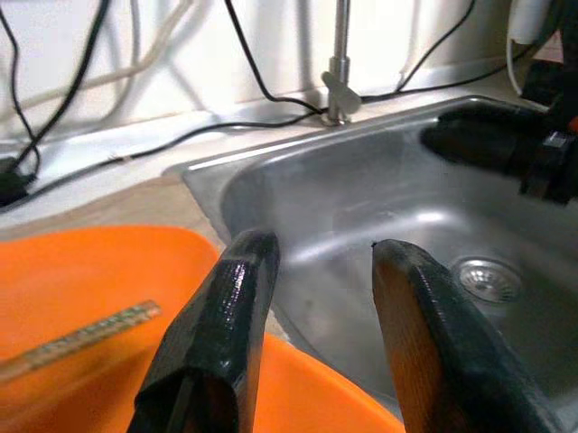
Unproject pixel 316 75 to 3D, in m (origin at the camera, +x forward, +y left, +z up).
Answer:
(0.543, -0.037, 0.210)

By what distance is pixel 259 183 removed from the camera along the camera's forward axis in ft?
1.451

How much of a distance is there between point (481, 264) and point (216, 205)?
41.2cm

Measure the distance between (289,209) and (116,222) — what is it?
0.720ft

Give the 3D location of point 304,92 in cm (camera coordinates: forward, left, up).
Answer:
(54.6, -2.0, 18.5)

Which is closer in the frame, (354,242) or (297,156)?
(297,156)

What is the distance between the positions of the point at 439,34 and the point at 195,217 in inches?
20.79

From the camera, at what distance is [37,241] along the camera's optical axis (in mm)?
308

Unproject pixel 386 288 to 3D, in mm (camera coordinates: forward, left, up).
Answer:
(88, -23, -17)

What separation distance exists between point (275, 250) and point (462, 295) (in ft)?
0.170

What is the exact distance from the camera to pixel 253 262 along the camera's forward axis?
3.10 inches

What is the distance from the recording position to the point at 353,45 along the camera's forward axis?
54.5cm

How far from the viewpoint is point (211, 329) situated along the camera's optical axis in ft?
0.200

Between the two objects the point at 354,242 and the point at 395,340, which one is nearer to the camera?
the point at 395,340

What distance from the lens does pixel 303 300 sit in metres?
0.491

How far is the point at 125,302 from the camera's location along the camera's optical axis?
10.50 inches

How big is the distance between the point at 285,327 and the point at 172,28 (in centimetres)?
36.0

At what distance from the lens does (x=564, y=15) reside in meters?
0.501

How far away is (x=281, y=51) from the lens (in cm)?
50.0

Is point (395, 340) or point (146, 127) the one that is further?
point (146, 127)

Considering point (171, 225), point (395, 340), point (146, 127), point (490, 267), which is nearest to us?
point (395, 340)

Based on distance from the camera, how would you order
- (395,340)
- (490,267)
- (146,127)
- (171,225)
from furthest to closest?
(490,267)
(146,127)
(171,225)
(395,340)

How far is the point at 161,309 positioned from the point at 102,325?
3.8 centimetres
